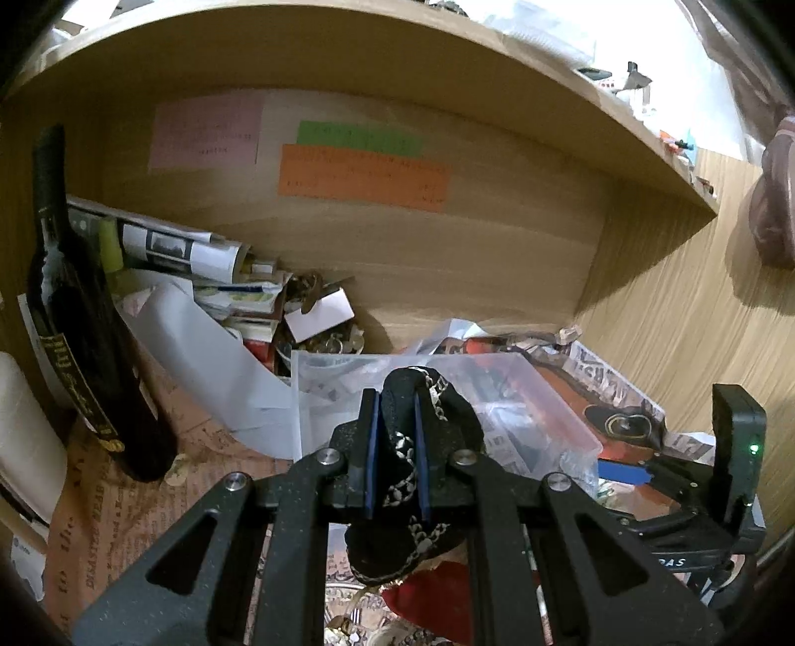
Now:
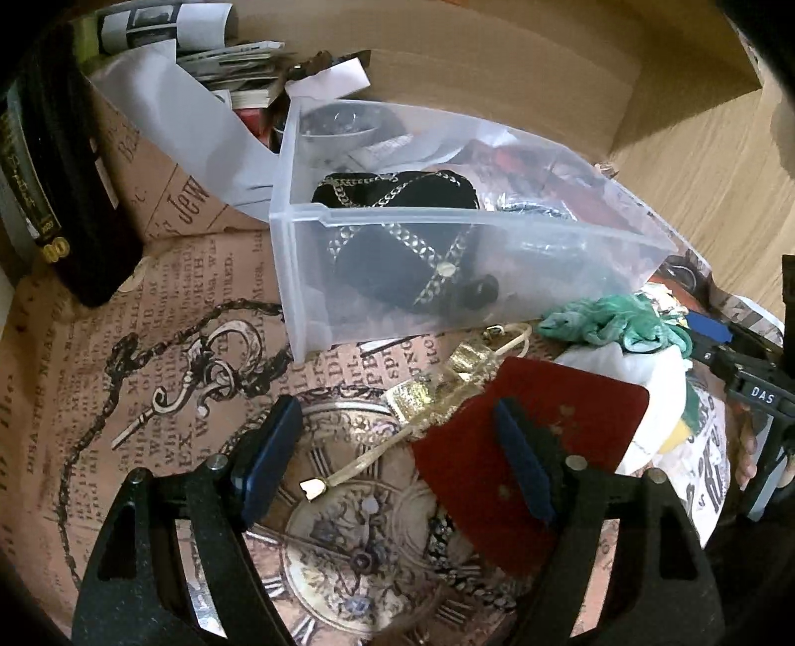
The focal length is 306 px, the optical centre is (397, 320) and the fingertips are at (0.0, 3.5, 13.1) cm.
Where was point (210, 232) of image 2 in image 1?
[237, 456]
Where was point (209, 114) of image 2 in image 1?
[225, 350]
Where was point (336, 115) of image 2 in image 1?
[326, 344]
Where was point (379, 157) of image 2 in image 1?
[362, 382]
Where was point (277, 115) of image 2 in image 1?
[278, 340]
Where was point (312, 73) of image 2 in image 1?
[306, 309]
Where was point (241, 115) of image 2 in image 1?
[250, 345]
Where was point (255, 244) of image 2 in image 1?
[270, 468]
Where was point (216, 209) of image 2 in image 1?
[242, 448]
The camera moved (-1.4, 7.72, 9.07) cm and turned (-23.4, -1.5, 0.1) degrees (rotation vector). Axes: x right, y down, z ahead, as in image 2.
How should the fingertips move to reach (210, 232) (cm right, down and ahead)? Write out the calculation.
In image 1: (237, 456)
Lens distortion: too large to triangulate
Estimated depth ≈ 16.6 cm
Right of the camera ≈ -12.1 cm
Down from the camera ≈ -5.7 cm
From the fingertips = (right, down, depth) - fingertips = (-12.1, -5.7, 16.6) - (0.0, 3.5, 13.1) = (-12.1, -9.2, 3.5) cm
Would the fingertips close on that exact spot? no
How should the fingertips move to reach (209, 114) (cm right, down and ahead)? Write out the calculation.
In image 1: (225, 350)
Lens distortion: too large to triangulate
Estimated depth ≈ 15.3 cm
Right of the camera ≈ -13.7 cm
Down from the camera ≈ -15.1 cm
From the fingertips = (right, down, depth) - fingertips = (-13.7, -15.1, 15.3) - (0.0, 3.5, 13.1) = (-13.7, -18.6, 2.2) cm
Would the fingertips close on that exact spot? no
